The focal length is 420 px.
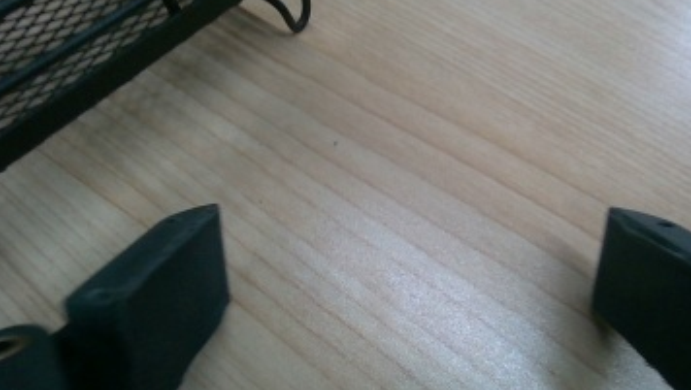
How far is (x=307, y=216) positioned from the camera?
10.5cm

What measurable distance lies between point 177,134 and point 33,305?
2.07 inches

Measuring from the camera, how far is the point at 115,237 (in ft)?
0.348

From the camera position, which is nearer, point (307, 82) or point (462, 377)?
point (462, 377)

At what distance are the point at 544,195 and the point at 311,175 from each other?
0.060m

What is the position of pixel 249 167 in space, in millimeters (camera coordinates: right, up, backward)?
(-25, 7, -113)

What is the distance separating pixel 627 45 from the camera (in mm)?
127

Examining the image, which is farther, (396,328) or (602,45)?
(602,45)

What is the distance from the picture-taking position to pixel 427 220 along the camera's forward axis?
103mm

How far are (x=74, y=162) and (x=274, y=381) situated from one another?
0.081m

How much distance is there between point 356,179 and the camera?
109 mm

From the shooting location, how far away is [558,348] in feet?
0.285

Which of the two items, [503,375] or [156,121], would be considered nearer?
[503,375]

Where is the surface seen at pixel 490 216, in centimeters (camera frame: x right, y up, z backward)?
(3.6, -0.5, -10.2)

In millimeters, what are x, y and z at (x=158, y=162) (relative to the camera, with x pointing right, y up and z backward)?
(-50, 9, -116)

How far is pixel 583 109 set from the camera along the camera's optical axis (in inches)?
4.57

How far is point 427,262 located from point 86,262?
0.081 m

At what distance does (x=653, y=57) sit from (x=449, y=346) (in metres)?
0.110

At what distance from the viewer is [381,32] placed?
0.135 m

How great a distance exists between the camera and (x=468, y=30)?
0.133 m

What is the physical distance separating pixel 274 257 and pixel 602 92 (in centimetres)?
10.4
